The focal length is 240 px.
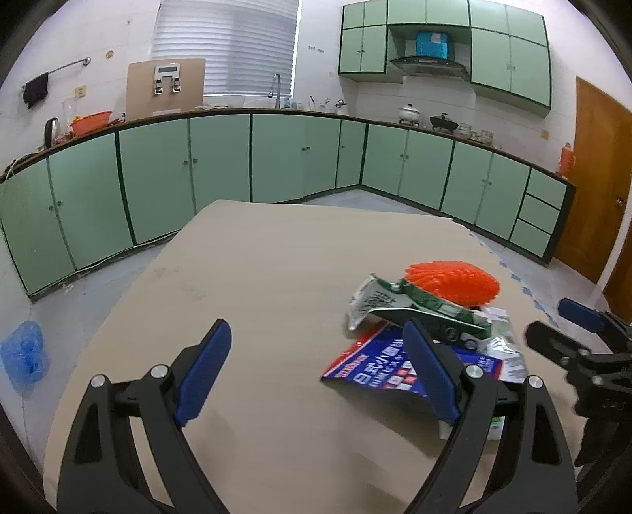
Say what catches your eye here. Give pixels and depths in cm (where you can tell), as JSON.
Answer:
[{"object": "wooden door", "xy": [600, 174]}, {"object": "blue snack packet", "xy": [395, 367], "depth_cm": 16.0}, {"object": "tabletop", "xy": [276, 285], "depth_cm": 27.3}]

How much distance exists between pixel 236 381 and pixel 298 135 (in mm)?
1856

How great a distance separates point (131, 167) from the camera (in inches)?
37.57

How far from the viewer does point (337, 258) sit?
330 millimetres

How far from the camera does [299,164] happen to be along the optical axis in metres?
1.841

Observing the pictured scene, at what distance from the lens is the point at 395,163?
2.197m

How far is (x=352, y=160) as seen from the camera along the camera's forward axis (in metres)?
2.313

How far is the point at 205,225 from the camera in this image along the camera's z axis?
393 millimetres

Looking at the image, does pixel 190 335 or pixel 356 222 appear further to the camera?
pixel 356 222

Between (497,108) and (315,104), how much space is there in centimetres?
198.2

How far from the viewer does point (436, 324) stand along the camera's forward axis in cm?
17.9

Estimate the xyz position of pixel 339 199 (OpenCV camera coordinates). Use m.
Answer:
(0.190, -0.567, 2.213)

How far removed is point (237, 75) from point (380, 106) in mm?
1773

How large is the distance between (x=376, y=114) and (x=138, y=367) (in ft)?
10.593

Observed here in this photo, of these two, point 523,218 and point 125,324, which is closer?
point 125,324

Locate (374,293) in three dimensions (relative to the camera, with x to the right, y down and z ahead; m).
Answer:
(0.048, 0.029, 0.206)

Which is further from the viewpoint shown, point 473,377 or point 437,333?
point 437,333

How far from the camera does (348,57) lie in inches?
81.32
